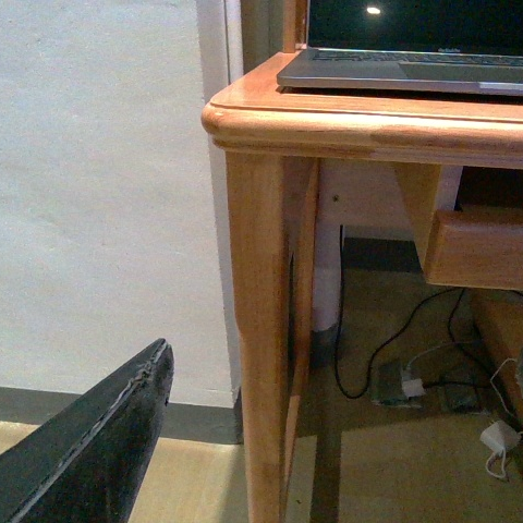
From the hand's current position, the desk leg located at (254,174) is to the left.
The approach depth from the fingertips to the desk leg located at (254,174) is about 0.185 m.
